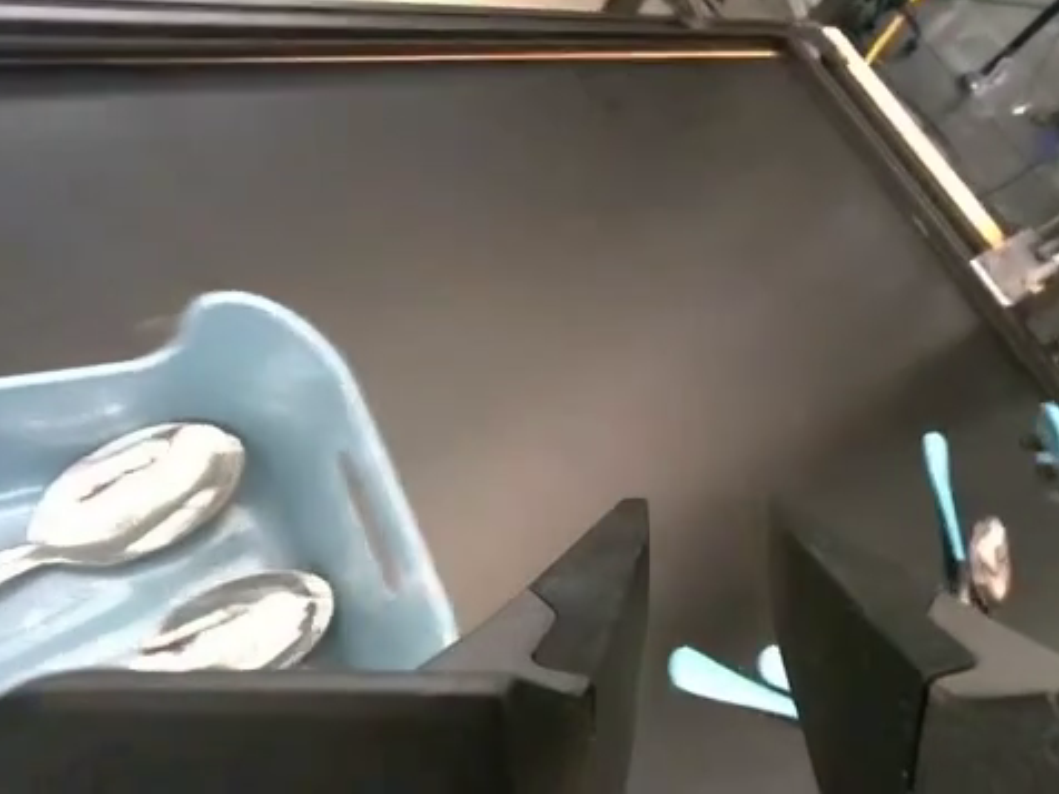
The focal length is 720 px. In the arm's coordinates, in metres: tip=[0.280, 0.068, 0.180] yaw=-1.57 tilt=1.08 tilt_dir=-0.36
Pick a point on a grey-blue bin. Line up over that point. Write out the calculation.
Grey-blue bin: pixel (377, 517)
Where the gripper would land: (365, 735)
Error right in the picture ≈ -0.024 m
Error up in the picture ≈ 0.045 m
Picture right, in the arm's axes = (cos(yaw), sin(yaw)) = (cos(-1.57), sin(-1.57)) = (0.001, -1.000)
Picture up, in the arm's axes = (-sin(yaw), cos(yaw)) = (1.000, 0.001)
Move = error right · picture right + error up · picture up = -0.024 · (0.001, -1.000) + 0.045 · (1.000, 0.001) = (0.045, 0.024) m
New position = tip + move = (0.280, 0.068) + (0.045, 0.024) = (0.325, 0.092) m
Length of the move = √(0.045² + 0.024²) = 0.051 m
Lined up before the move (within 0.02 m)? 0.051 ≥ 0.02, so no
